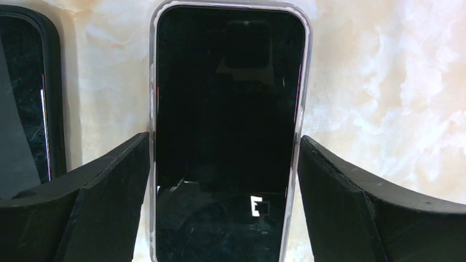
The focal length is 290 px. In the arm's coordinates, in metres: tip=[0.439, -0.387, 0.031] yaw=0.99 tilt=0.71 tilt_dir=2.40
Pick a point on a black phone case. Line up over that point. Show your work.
Black phone case: pixel (10, 10)
Spot straight below the gripper: (221, 142)
Gap right in the picture ≈ -0.095 m
Gap up in the picture ≈ 0.064 m
Picture right, in the arm's axes = (cos(yaw), sin(yaw)) = (cos(0.99), sin(0.99)) = (0.549, 0.836)
Picture up, in the arm's axes = (-sin(yaw), cos(yaw)) = (-0.836, 0.549)
Move = gap right × picture right + gap up × picture up = -0.095 × (0.549, 0.836) + 0.064 × (-0.836, 0.549) = (-0.106, -0.044) m
New position = tip + move = (0.439, -0.387) + (-0.106, -0.044) = (0.333, -0.431) m
Length of the move = √((-0.106)² + (-0.044)²) = 0.115 m
Lined up before moving (within 0.02 m)? 0.115 ≥ 0.02, so no
